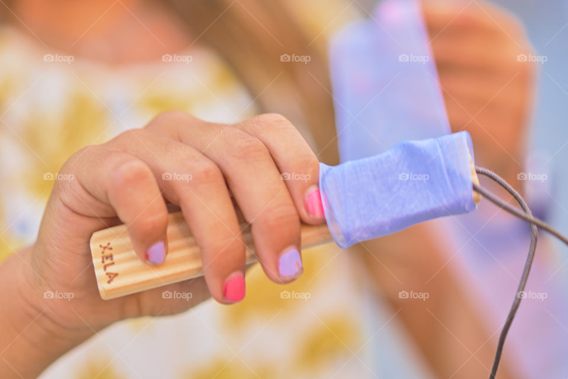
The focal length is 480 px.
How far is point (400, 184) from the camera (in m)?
0.149
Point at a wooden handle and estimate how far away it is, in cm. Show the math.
Position in the image: (179, 254)
Endpoints: (96, 269), (478, 198)
Apparent span = √((478 - 96)² + (269 - 198)²) = 389 px
Actual span ≈ 12.7 cm
Depth = focal length × actual span / apparent span = 480 × 12.7 / 389 = 15.7 cm
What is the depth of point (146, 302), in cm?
22.5
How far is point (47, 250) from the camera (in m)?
0.195
